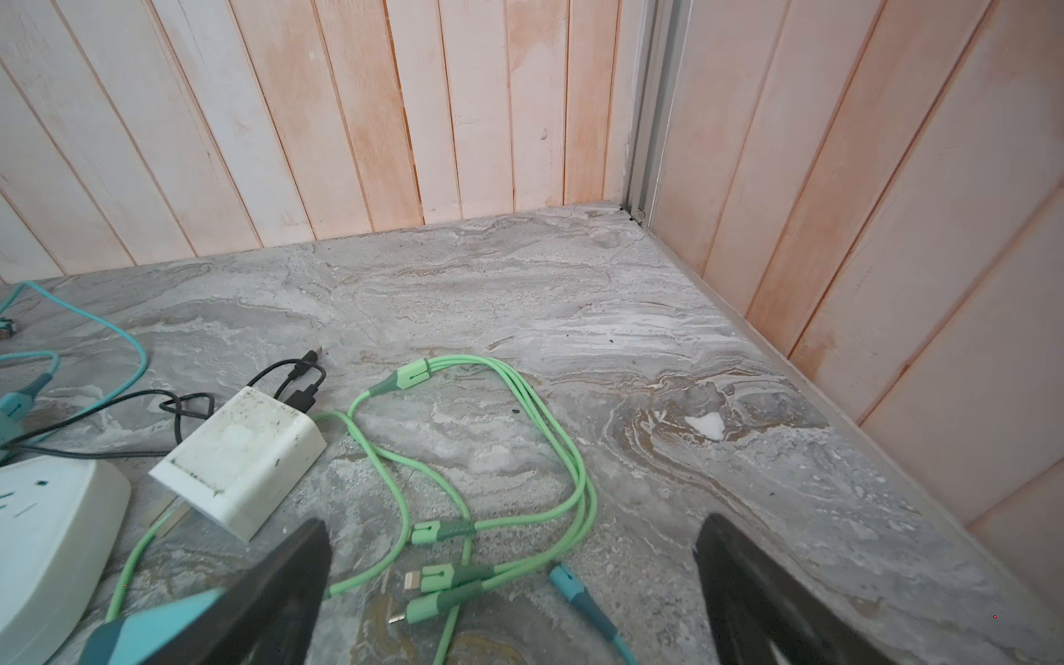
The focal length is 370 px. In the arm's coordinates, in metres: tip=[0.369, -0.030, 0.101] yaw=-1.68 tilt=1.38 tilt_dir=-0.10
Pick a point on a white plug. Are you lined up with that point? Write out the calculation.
White plug: at (242, 461)
Where the gripper would land if lowered vertically: (519, 650)
Offset right in the image ≈ -0.135 m
Offset up in the image ≈ 0.067 m
Image right, in the arm's axes = (cos(yaw), sin(yaw)) = (cos(-1.68), sin(-1.68)) = (-0.109, -0.994)
Image up, in the arm's axes = (-sin(yaw), cos(yaw)) = (0.994, -0.109)
Move = offset right × image right + offset up × image up = -0.135 × (-0.109, -0.994) + 0.067 × (0.994, -0.109) = (0.081, 0.127) m
Target = tip + move = (0.369, -0.030) + (0.081, 0.127) = (0.450, 0.097) m
Distance to move = √(0.081² + 0.127²) = 0.151 m
Lined up (within 0.02 m)? 0.151 ≥ 0.02, so no
